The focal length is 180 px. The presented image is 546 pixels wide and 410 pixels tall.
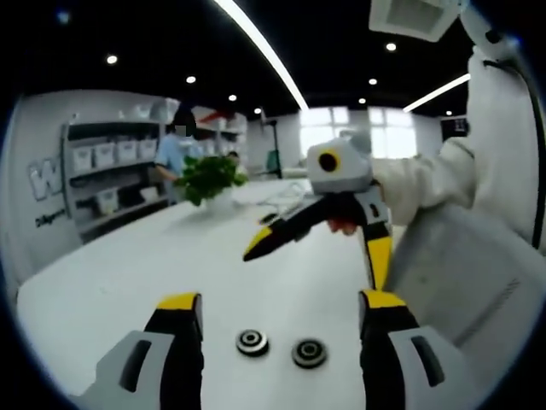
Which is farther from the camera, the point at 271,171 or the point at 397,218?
the point at 271,171

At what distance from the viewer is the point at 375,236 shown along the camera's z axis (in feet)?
0.484

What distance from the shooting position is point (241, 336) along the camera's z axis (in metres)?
0.196

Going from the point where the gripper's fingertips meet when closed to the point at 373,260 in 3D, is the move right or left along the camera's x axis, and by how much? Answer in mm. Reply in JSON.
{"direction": "right", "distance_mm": 75}

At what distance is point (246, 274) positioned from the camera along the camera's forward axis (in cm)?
37.5

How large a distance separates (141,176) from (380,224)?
119.89 inches

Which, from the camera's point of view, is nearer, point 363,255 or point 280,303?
point 280,303

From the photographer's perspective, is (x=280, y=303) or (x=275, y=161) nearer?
(x=280, y=303)

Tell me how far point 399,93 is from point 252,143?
14.464ft

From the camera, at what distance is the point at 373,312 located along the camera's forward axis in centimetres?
7.5

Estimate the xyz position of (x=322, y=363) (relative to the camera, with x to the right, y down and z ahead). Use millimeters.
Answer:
(55, 190, 161)

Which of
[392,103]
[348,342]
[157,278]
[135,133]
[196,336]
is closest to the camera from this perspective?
[196,336]

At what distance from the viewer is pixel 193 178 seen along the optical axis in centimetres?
73.5

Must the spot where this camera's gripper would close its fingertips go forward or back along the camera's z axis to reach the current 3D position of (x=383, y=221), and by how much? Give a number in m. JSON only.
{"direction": "forward", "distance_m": 0.038}

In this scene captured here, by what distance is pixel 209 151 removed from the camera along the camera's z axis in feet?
10.780

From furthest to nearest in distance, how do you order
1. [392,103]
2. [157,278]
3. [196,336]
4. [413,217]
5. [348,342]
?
[392,103] → [157,278] → [413,217] → [348,342] → [196,336]

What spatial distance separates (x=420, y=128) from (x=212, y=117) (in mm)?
5711

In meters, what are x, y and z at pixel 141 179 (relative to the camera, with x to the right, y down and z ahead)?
(-2.106, -0.468, 2.195)

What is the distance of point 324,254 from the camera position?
428mm

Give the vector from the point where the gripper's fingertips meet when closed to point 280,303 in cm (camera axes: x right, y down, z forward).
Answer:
(0.1, 10.1, 16.6)

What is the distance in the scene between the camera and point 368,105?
13.705 feet

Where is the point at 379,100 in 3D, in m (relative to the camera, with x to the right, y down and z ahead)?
(2.959, -3.200, 3.977)

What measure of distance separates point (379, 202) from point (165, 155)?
178.1 cm

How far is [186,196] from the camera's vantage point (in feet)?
2.505

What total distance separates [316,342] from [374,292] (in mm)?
146

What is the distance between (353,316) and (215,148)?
380.2cm

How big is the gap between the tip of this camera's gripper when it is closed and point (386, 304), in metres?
0.069
